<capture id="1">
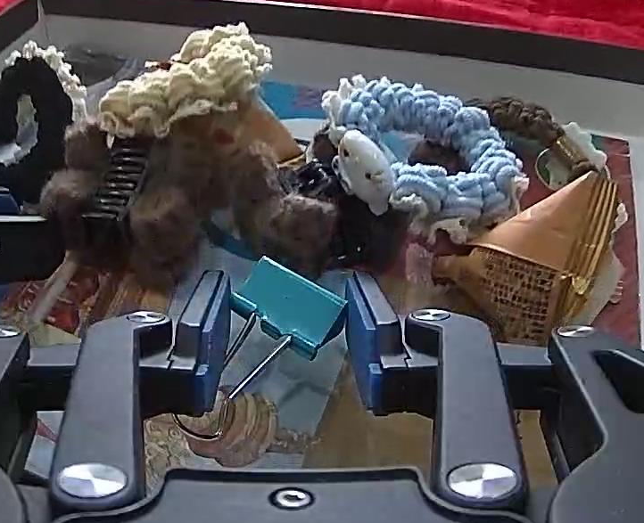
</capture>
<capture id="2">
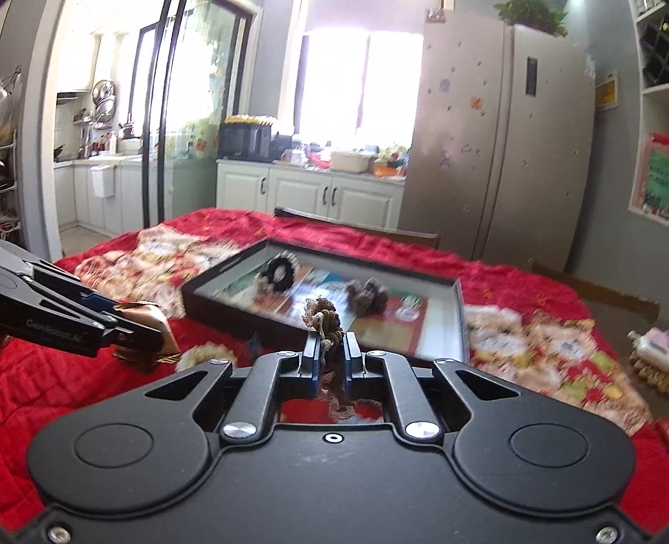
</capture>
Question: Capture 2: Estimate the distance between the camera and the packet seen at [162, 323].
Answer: ~20.0 cm

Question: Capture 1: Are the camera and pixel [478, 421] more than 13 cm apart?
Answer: No

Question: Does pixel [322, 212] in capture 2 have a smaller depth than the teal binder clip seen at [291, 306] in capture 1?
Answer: No

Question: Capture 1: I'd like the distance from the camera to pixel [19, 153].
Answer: ~21.7 cm

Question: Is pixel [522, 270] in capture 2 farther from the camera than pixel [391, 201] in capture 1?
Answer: Yes

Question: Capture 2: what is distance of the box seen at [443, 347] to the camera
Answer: ~33.5 cm

